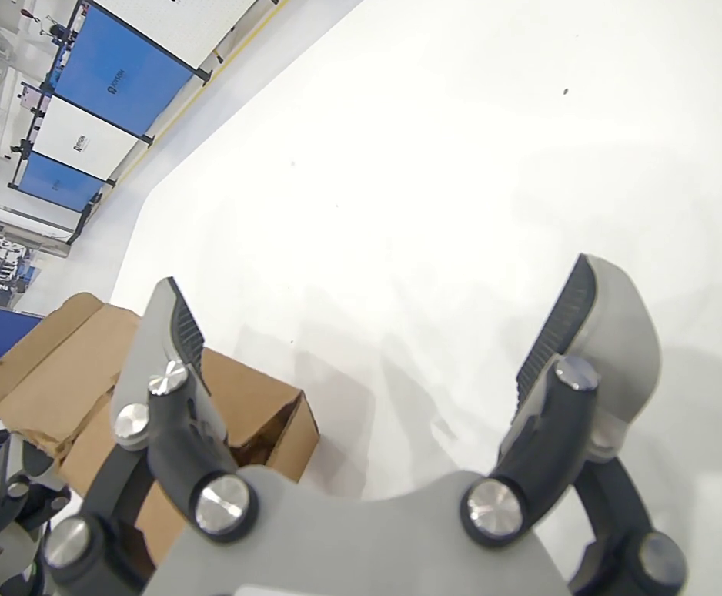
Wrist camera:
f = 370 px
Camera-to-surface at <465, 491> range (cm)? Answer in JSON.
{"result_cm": 6}

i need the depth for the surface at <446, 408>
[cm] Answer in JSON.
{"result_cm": 19}

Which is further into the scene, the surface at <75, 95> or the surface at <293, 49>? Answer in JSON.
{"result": "surface at <75, 95>"}

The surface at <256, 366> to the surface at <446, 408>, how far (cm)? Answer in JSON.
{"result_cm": 17}

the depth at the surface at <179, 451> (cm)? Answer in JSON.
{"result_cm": 7}

